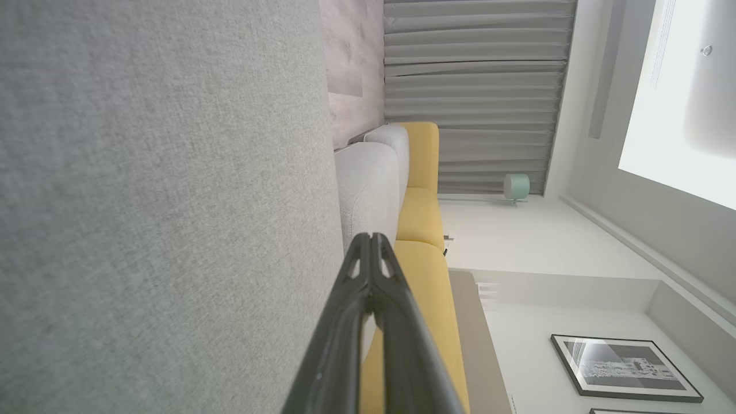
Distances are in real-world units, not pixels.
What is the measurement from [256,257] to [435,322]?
1039 millimetres

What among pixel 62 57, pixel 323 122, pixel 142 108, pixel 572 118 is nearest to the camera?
pixel 62 57

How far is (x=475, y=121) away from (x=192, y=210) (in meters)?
3.595

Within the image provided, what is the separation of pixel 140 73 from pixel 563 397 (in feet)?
6.255

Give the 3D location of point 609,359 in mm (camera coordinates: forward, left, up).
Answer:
(1514, -1360, -790)

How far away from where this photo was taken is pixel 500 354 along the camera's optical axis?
160.7 centimetres

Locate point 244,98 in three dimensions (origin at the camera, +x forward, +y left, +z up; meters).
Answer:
(0.175, 0.077, 0.076)

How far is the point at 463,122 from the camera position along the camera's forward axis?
3294 mm

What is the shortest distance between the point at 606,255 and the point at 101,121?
9.169ft

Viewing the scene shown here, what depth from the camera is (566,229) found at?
2.545m

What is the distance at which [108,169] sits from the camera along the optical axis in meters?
0.098

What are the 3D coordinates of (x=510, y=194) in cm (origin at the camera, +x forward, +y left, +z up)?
(303.1, -155.4, 27.4)

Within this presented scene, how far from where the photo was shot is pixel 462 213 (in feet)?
9.723

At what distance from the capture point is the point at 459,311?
1598mm

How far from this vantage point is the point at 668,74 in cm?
210.5

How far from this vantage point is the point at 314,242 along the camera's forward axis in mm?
303

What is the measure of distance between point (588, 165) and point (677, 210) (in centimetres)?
116.7

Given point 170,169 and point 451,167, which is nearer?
point 170,169

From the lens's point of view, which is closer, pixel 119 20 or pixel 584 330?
pixel 119 20

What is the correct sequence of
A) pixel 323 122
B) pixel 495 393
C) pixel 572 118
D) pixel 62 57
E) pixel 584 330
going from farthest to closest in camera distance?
1. pixel 572 118
2. pixel 584 330
3. pixel 495 393
4. pixel 323 122
5. pixel 62 57

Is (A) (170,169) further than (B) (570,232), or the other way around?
(B) (570,232)

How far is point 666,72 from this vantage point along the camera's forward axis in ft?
6.961

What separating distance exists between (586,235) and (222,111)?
3.033 metres
